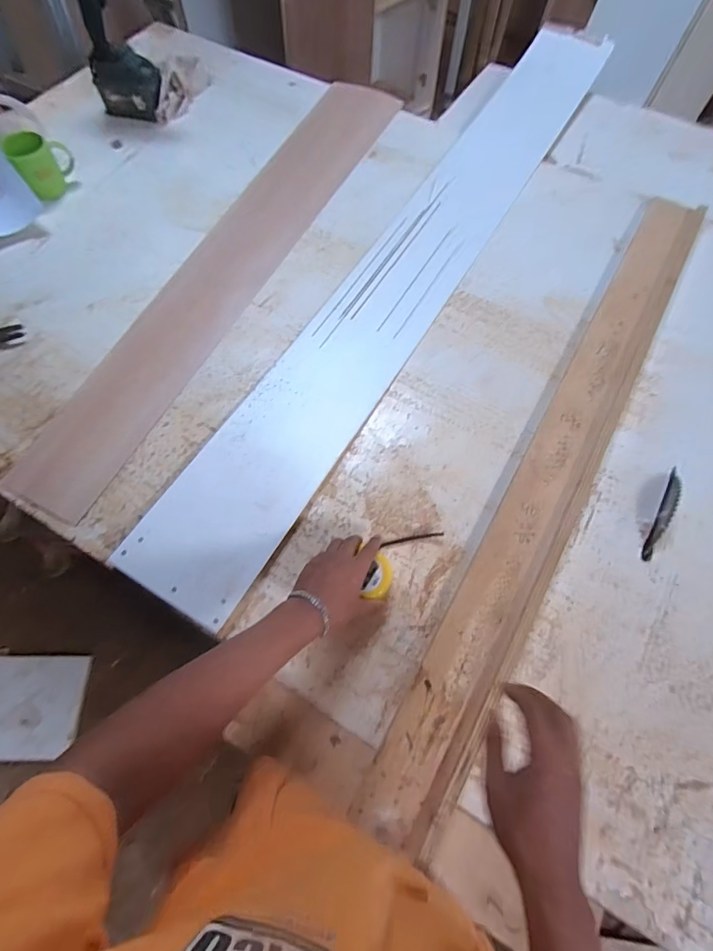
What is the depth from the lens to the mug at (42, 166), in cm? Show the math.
Edge pixels: (11, 133), (63, 196)
Real size parallel to the image plane ≈ 16.7 cm
Apparent size = √((63 - 11)² + (196 - 133)²) = 82 px
Focal length ≈ 430 px
Distance from the camera = focal length × real size / apparent size = 430 × 16.7 / 82 = 87.6 cm
